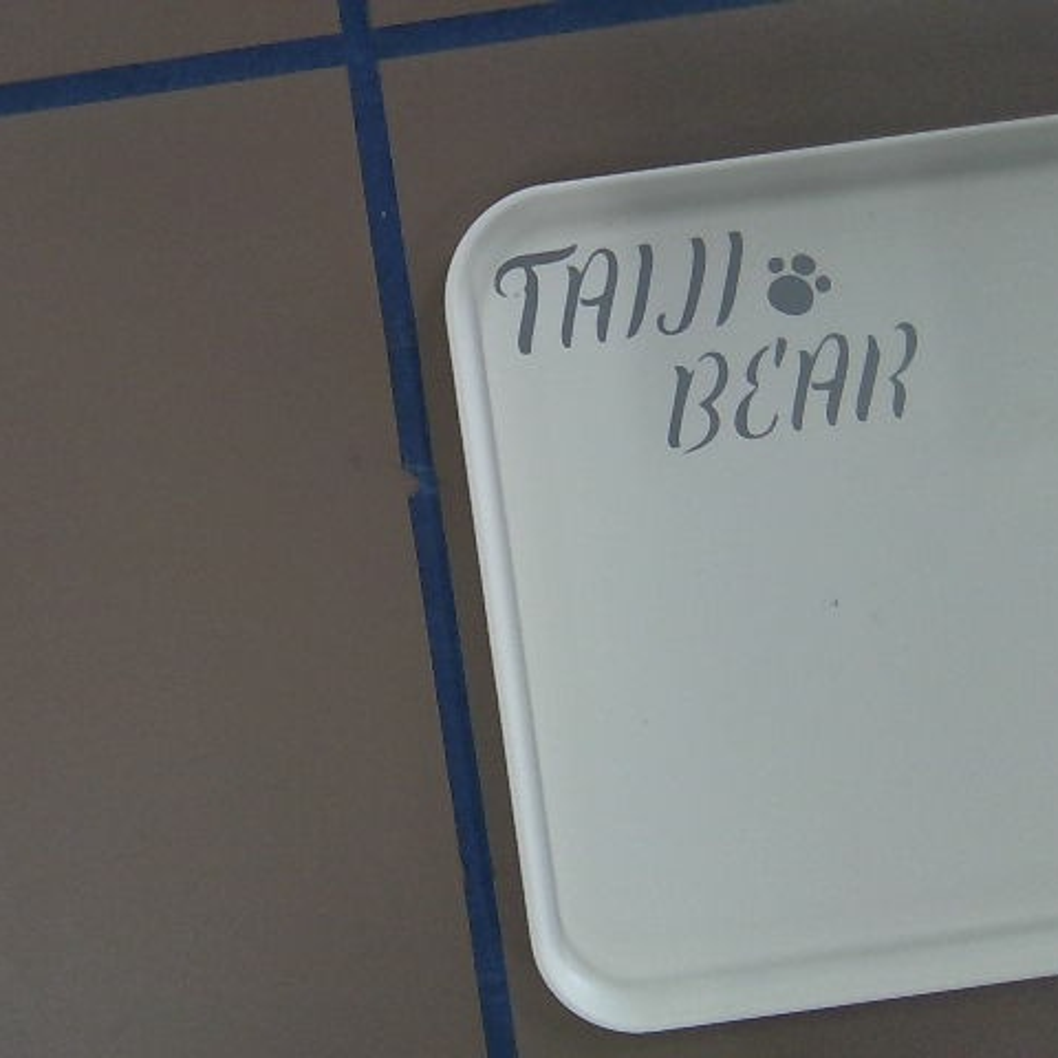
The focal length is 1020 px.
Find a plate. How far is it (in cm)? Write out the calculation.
Pixel: (772, 395)
Endpoints: (759, 158), (872, 997)
Apparent span = sqrt((872 - 759)**2 + (997 - 158)**2) = 847 px
Real span ~ 27.1 cm
Distance = focal length * real span / apparent span = 1020 * 27.1 / 847 = 32.6 cm
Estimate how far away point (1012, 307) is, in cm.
32.3
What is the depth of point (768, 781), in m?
0.33
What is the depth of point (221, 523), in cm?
33.0
